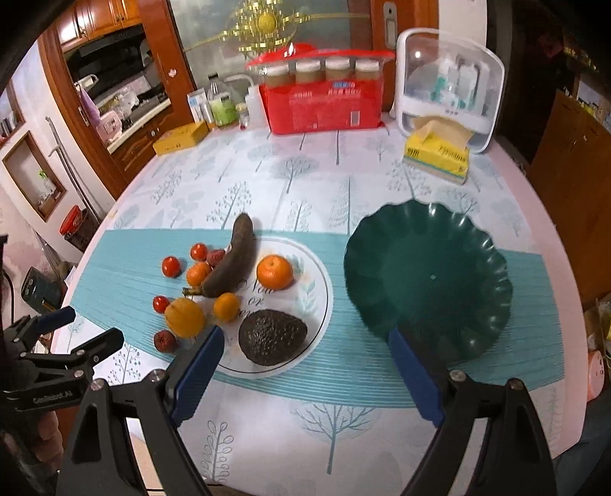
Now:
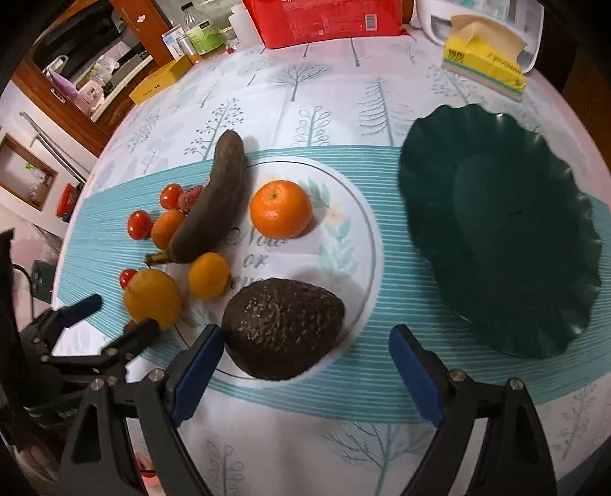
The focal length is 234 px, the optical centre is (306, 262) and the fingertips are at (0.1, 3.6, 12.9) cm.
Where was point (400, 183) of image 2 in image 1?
[345, 260]
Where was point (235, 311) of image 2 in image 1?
[247, 324]
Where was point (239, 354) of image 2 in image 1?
[246, 348]
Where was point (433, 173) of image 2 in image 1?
[370, 252]
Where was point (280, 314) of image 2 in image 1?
[274, 326]
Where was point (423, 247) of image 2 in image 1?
[353, 297]
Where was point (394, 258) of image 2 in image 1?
[339, 304]
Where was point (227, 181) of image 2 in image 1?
[242, 249]
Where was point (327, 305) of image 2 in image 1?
[296, 324]
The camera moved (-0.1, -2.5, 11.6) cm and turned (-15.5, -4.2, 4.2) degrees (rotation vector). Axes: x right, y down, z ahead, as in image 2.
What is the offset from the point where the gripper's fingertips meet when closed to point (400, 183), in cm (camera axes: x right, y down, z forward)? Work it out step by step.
Match in image 1: (345, 260)
Lens distortion: too large to triangulate
Estimated depth ≈ 14.6 cm
Right of the camera ≈ 6.5 cm
Down from the camera ≈ -5.5 cm
From the fingertips = (right, down, depth) - fingertips = (6.5, -5.5, 14.6) - (0.1, 3.6, 12.9) = (6.4, -9.1, 1.7) cm
Between the fingers? no
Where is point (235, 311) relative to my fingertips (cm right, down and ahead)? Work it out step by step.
Match in image 1: (247, 324)
Lens distortion: too large to triangulate
Estimated depth ≈ 12.1 cm
Right of the camera ≈ -3.9 cm
Down from the camera ≈ 2.6 cm
From the fingertips = (right, down, depth) - fingertips = (-3.9, 2.6, 12.1) - (0.1, 3.6, 12.9) = (-4.0, -1.0, -0.8) cm
Between the fingers? maybe
